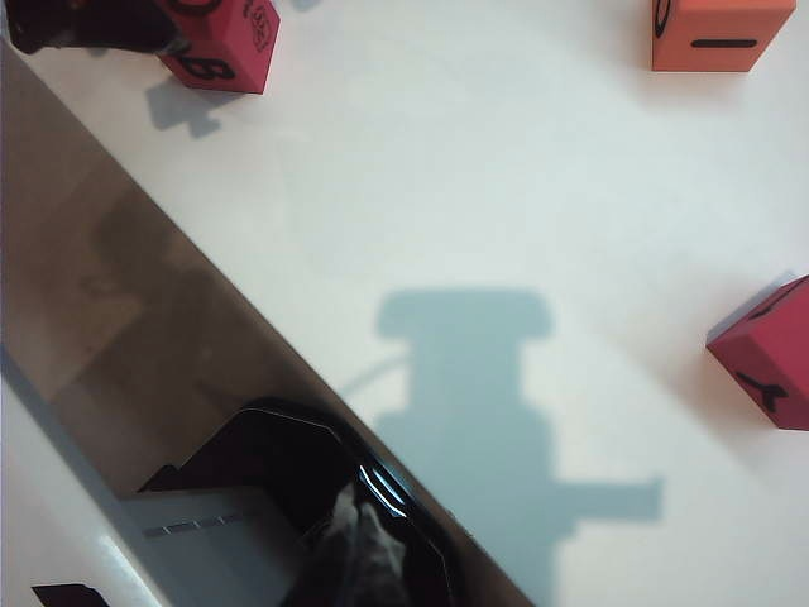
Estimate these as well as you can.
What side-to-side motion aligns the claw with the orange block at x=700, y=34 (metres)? right by 0.145 metres
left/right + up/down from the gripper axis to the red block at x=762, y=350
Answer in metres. right by 0.150 metres, down by 0.060 metres
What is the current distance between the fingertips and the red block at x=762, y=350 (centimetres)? about 20.9 centimetres
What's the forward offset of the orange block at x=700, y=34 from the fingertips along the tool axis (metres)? about 0.250 metres
